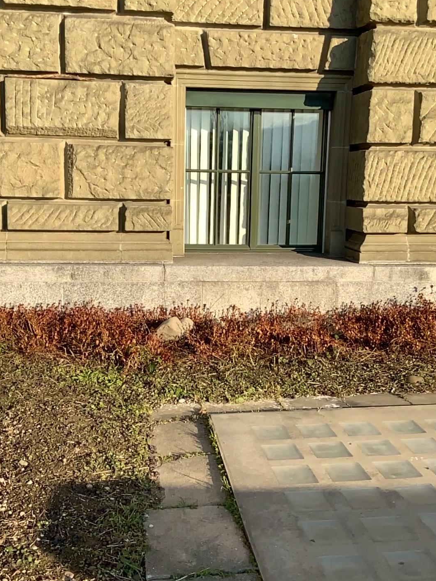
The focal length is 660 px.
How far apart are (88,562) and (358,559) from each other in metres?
0.97

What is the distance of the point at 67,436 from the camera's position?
3475mm

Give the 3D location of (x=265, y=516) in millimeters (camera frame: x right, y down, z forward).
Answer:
(193, 925, 2730)

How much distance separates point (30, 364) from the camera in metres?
4.54

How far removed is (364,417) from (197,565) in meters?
1.74

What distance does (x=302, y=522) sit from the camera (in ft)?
8.79

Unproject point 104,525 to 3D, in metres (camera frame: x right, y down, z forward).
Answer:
(-0.45, 0.94, 2.64)

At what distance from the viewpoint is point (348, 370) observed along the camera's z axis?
4.62 m

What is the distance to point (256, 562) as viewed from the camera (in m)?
2.42

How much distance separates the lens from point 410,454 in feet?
10.9

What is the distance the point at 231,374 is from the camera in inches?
179

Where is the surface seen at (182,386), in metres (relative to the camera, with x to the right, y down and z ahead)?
(-0.24, 0.64, 4.38)

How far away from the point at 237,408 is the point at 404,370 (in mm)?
1311

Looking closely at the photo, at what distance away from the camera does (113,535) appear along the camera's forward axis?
102 inches

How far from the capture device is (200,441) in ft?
11.6
